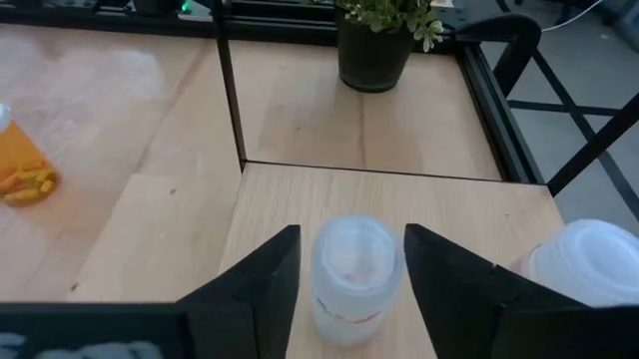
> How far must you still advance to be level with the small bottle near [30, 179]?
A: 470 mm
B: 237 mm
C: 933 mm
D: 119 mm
D
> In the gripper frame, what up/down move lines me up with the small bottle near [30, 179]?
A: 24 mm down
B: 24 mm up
A
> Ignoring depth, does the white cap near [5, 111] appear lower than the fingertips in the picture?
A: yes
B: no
B
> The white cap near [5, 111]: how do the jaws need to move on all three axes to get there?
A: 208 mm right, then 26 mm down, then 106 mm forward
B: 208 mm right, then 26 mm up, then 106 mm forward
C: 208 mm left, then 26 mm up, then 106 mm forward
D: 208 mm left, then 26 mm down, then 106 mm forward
C
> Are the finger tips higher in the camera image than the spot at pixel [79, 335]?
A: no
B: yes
B
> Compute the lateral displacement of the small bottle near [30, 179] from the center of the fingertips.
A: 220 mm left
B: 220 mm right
A
